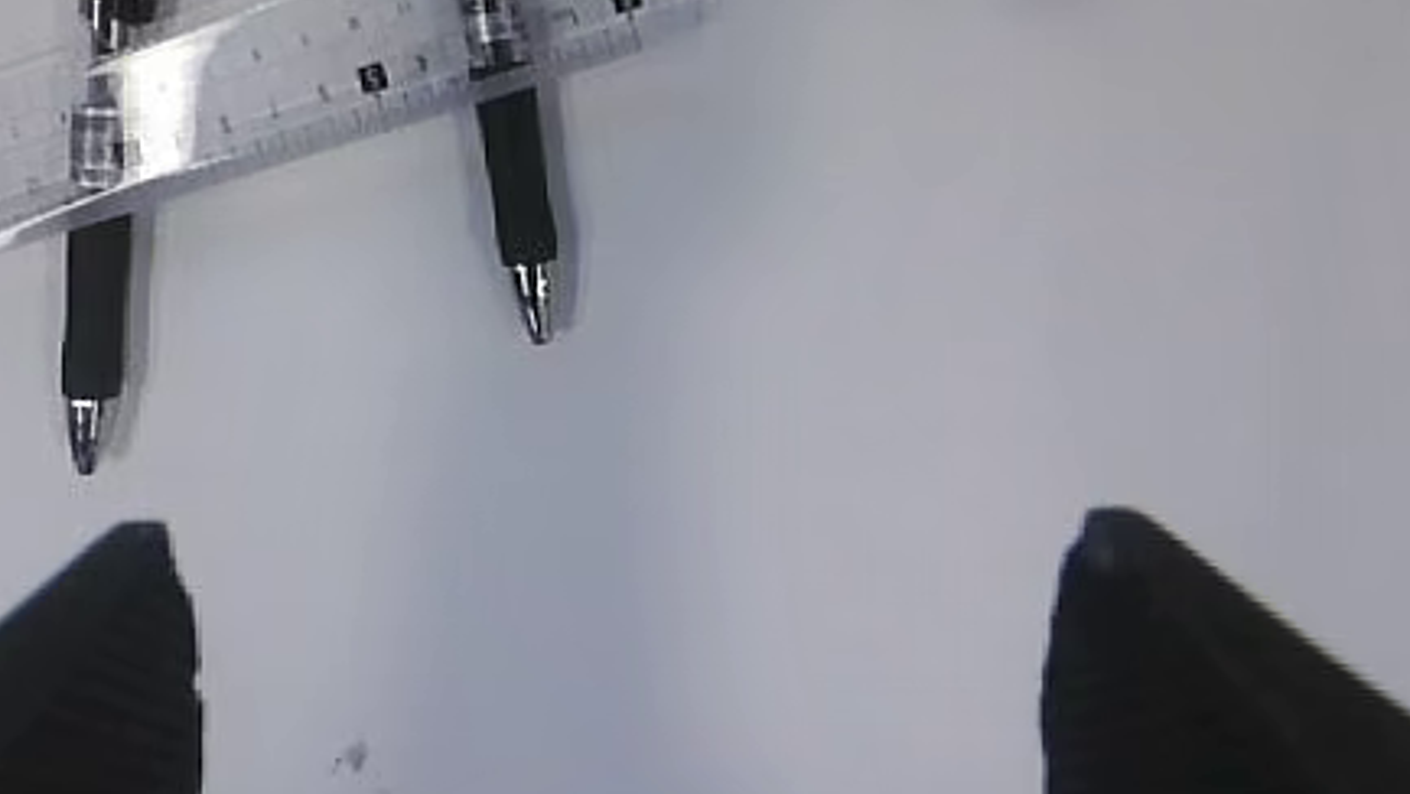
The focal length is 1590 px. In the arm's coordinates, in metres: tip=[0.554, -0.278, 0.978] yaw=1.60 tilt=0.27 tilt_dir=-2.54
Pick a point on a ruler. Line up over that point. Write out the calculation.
Ruler: at (262, 79)
Where the gripper would land: (736, 170)
Offset right in the picture: about -0.090 m
Offset up in the picture: about 0.017 m
Picture right, in the arm's axes = (cos(yaw), sin(yaw)) = (cos(1.60), sin(1.60)) = (-0.029, 1.000)
Picture up, in the arm's axes = (-sin(yaw), cos(yaw)) = (-1.000, -0.029)
Move = offset right * picture right + offset up * picture up = -0.090 * (-0.029, 1.000) + 0.017 * (-1.000, -0.029) = (-0.014, -0.090) m
Goal = tip + move = (0.554, -0.278) + (-0.014, -0.090) = (0.540, -0.368) m
Length of the move = sqrt((-0.014)^2 + (-0.090)^2) = 0.091 m
Already lined up (within 0.02 m)? 0.091 >= 0.02, so no
